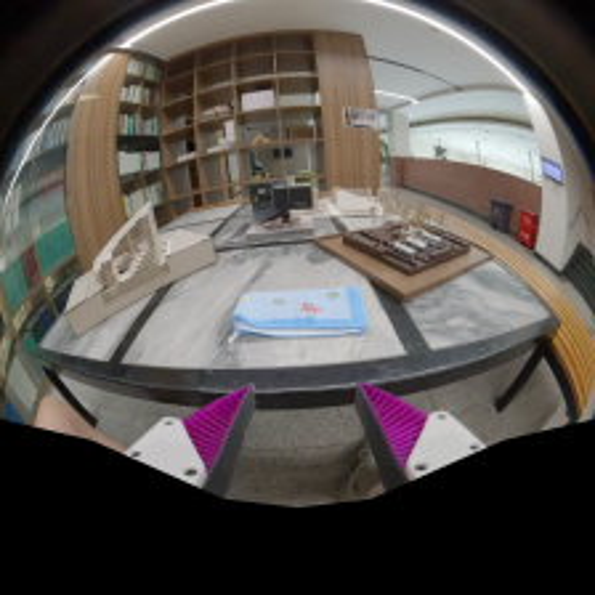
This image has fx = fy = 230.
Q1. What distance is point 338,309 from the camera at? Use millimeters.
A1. 444 millimeters

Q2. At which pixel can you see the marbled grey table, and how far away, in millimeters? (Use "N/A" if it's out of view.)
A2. 200,325, 454 millimeters

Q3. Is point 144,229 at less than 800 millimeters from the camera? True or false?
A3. true

